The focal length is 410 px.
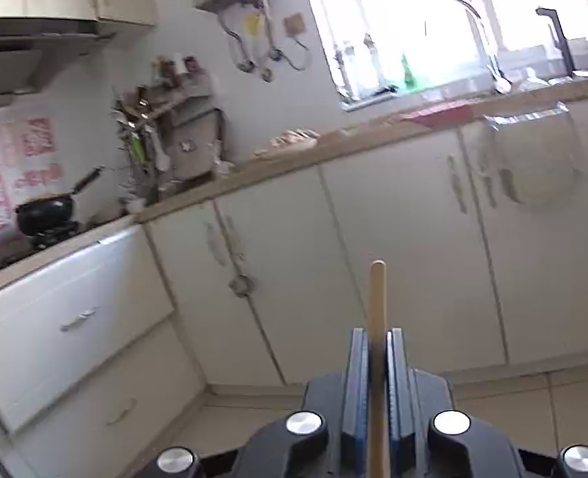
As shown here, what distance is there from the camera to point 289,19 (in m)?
1.528

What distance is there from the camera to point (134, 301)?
133.0 centimetres

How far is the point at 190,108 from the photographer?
178.7 cm

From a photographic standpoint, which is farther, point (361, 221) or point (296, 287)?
point (296, 287)

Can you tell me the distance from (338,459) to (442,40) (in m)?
1.596

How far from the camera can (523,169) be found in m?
0.750

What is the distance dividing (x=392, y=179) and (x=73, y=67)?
179.5 centimetres

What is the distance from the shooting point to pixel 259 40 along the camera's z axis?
158.7cm

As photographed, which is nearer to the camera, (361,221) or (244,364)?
(361,221)

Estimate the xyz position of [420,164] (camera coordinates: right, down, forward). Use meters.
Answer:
(0.305, -0.185, 0.964)

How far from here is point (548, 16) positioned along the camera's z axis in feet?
3.339

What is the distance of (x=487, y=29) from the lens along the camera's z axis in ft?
4.122

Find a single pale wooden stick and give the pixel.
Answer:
(376, 396)

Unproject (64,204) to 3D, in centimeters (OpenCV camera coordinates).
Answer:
(-88.0, -12.8, 138.5)

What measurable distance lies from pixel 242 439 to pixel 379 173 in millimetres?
954

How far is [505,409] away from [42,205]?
5.427 ft

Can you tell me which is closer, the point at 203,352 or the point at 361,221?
the point at 361,221

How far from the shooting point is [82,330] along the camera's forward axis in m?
1.122
